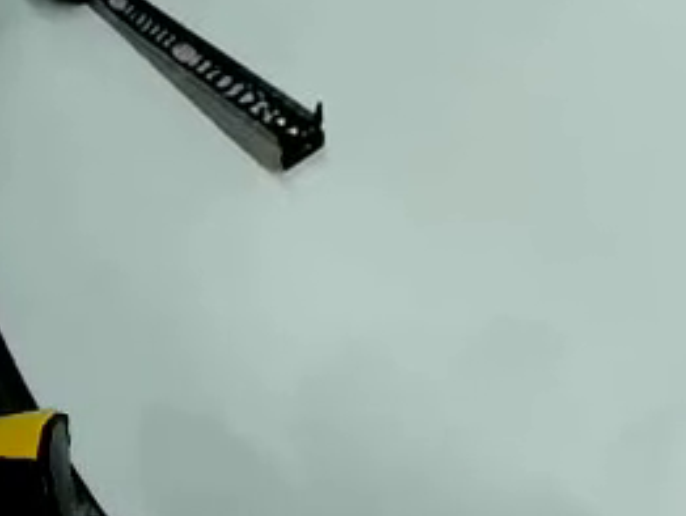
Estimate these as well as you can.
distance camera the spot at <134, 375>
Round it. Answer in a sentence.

The camera is separated from the spot at <134, 375> by 19 centimetres.

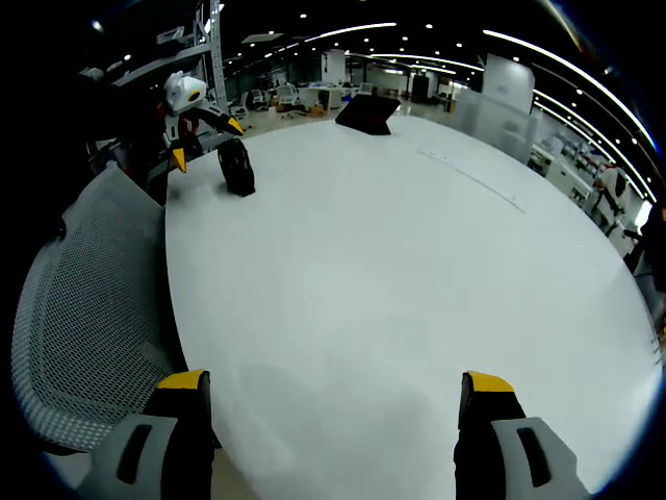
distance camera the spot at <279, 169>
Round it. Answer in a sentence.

The camera is separated from the spot at <279, 169> by 37 centimetres.

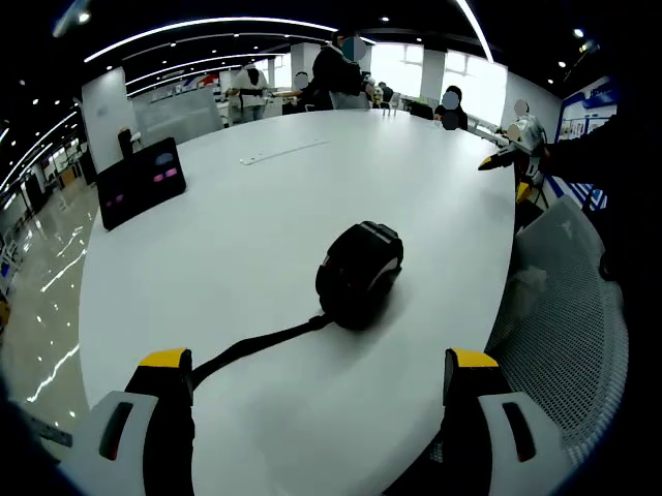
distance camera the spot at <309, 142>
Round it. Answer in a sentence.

The camera is separated from the spot at <309, 142> by 66 centimetres.

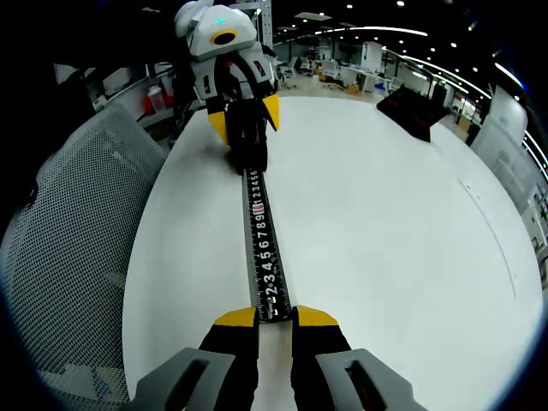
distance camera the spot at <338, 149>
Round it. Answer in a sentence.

The camera is separated from the spot at <338, 149> by 25 centimetres.

